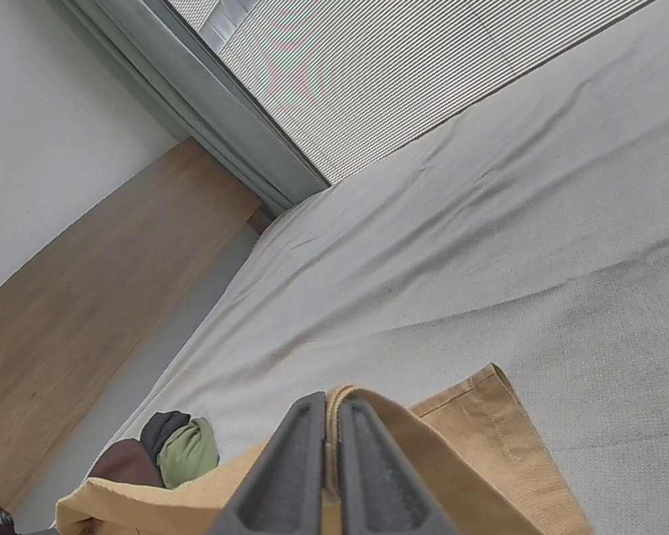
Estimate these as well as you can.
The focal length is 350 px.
Ranking the point at (x=603, y=355) and the point at (x=59, y=164) by distance from the camera, which comes out farther? Answer in a sentence.
Of the point at (x=603, y=355) and the point at (x=59, y=164), the one farther from the camera is the point at (x=59, y=164).
Is the camera more than 75 centimeters away from the point at (x=564, y=238)?
no
What's the distance from my viewpoint to the point at (x=594, y=445)? I need it in centimeters. Answer in a sentence.
The point at (x=594, y=445) appears at a camera distance of 18.2 centimeters.
From the point at (x=603, y=355), how far is the point at (x=59, y=164)? I need it in centimeters. Answer in a sentence.
A string stretched from the point at (x=603, y=355) to the point at (x=59, y=164) would measure 134.5 centimeters.
How far is the point at (x=97, y=387) from me, looking through this camera? I need it in centimeters. Answer in a sentence.
The depth at the point at (x=97, y=387) is 79.3 centimeters.
